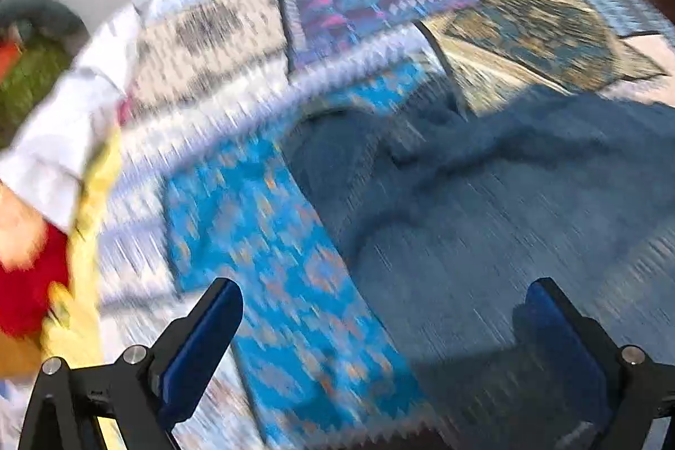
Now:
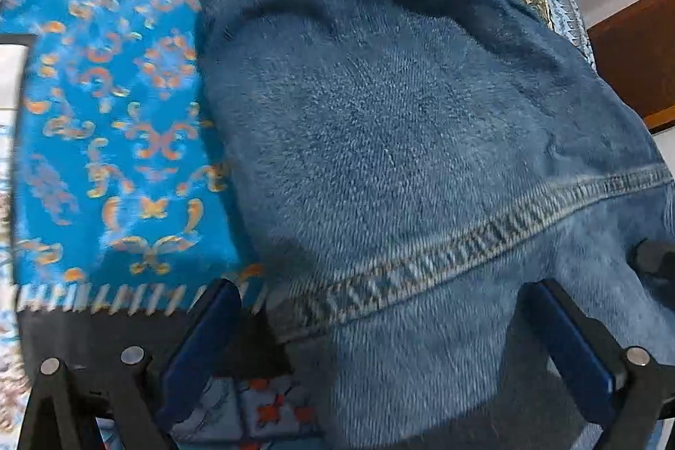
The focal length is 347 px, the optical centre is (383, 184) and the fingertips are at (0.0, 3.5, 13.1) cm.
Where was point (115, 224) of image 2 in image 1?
[333, 391]
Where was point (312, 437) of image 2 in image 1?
out of view
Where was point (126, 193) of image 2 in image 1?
[334, 368]
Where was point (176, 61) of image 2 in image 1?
[332, 269]
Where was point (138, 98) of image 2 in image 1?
[316, 303]
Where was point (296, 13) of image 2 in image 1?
[387, 223]
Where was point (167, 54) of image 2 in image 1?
[323, 266]
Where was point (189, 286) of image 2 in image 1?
[396, 417]
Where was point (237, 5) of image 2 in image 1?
[350, 235]
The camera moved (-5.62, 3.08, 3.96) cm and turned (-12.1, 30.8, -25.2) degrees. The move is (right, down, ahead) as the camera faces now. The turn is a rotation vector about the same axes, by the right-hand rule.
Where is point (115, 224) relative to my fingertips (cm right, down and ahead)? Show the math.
In image 1: (333, 391)
Lens distortion: too large to triangulate
Depth: about 11.8 cm
Right of the camera: about -11.8 cm
Down from the camera: about 1.8 cm
Offset = (right, down, depth) - fingertips = (-11.8, 1.8, 11.8) - (0.0, 3.5, 13.1) = (-11.8, -1.7, -1.3) cm
Between the fingers? no
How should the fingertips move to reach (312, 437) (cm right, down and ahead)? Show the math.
In image 1: out of view, so can't triangulate
Depth: about 11.1 cm
Right of the camera: about -2.9 cm
Down from the camera: about 10.3 cm
Offset = (right, down, depth) - fingertips = (-2.9, 10.3, 11.1) - (0.0, 3.5, 13.1) = (-2.9, 6.8, -2.0) cm
Between the fingers? no
